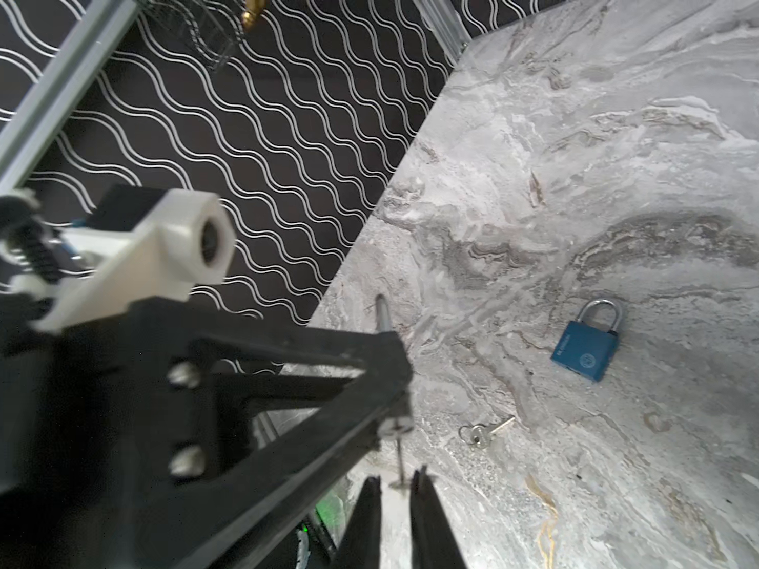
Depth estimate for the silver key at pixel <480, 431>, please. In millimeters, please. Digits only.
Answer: 300
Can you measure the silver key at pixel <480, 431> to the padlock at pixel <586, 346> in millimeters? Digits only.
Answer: 110
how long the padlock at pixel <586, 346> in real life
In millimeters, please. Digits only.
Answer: 64
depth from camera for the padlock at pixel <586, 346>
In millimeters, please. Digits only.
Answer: 261
